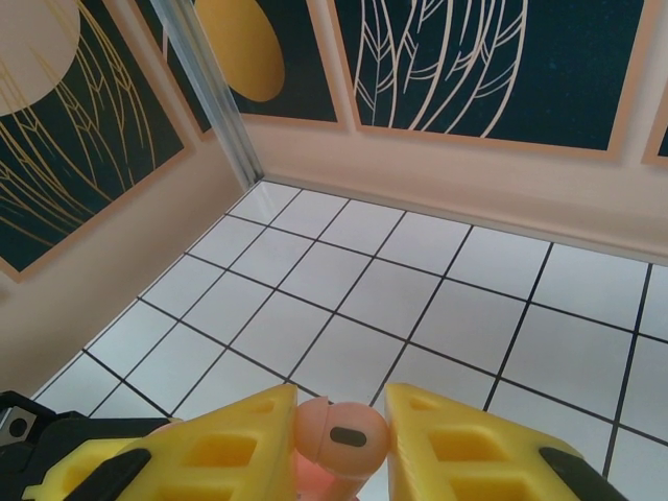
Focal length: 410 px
Q: How far does the camera sit from the spot at pixel [446, 431], in cm?
A: 7.0 centimetres or so.
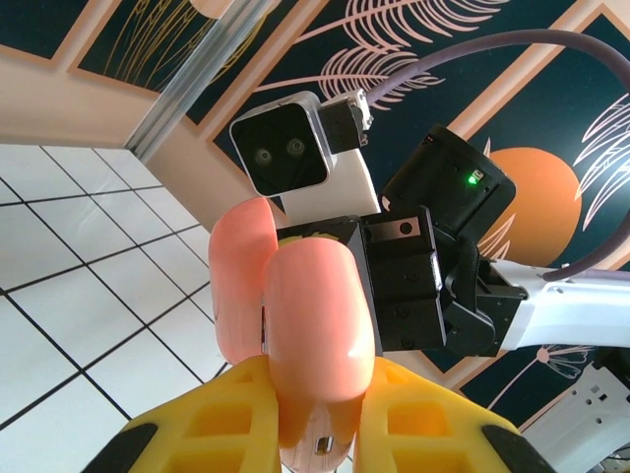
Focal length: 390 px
Q: How far does the camera sit from the spot at pixel [589, 368], in cm?
A: 40.6 centimetres or so.
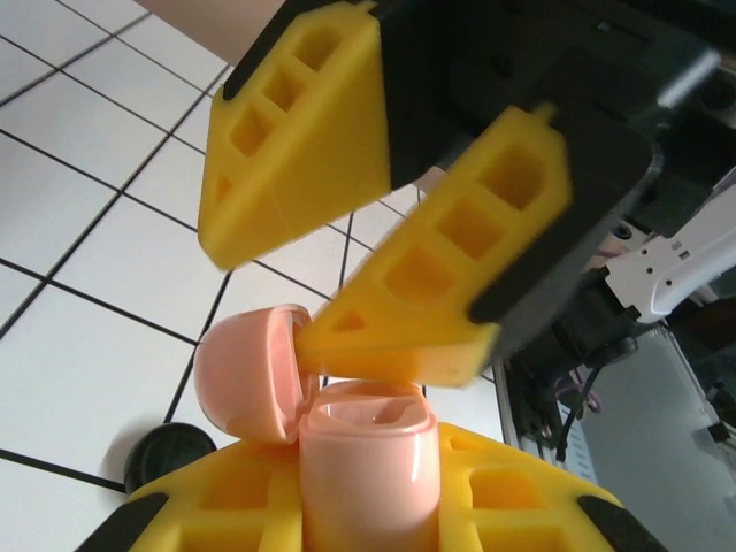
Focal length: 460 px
Q: How far does the camera sit from the spot at pixel [690, 407], in cm?
A: 78.3 centimetres or so.
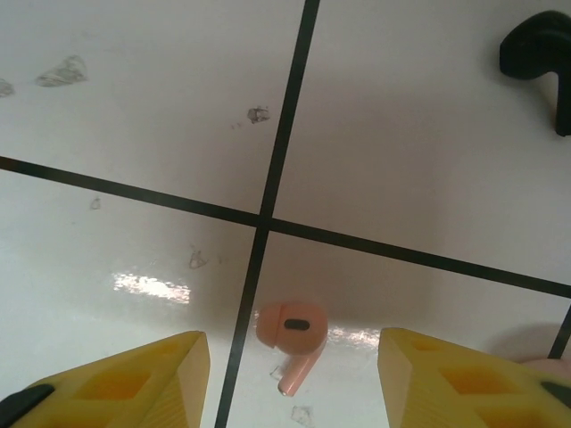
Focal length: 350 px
Q: How far does the camera sit from the spot at pixel [307, 209], in cm?
A: 10.5 centimetres or so.
